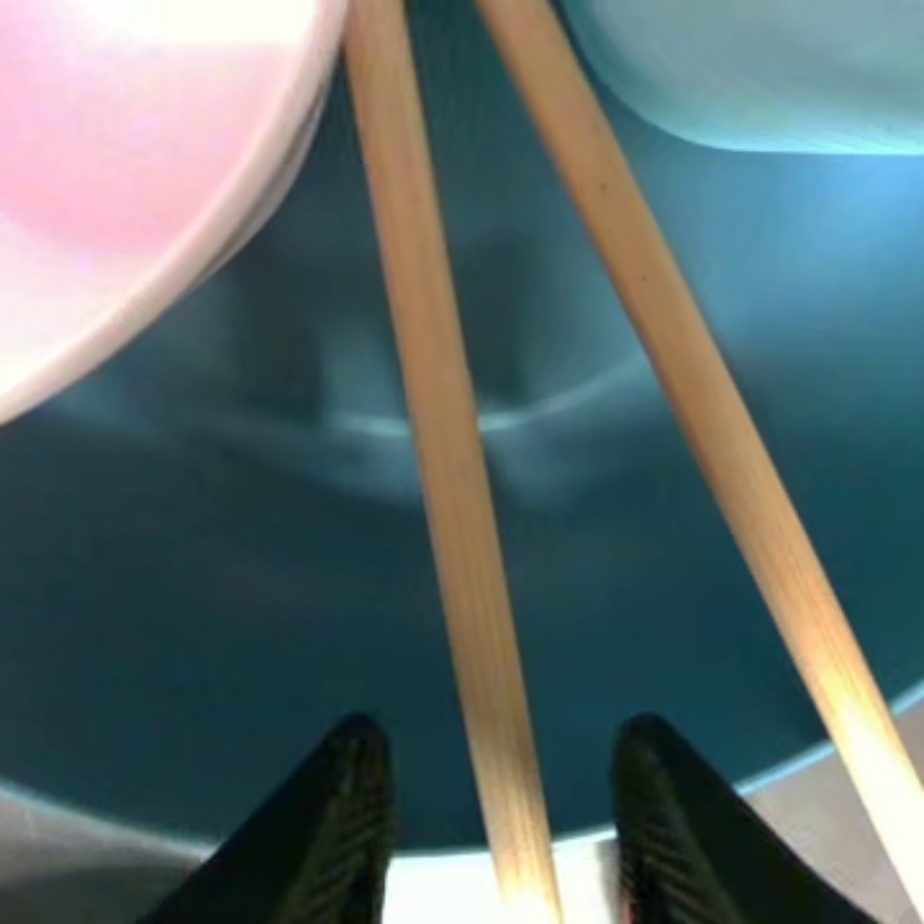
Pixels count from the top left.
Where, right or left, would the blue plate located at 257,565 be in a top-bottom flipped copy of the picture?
left
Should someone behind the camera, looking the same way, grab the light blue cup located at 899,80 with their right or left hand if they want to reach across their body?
left
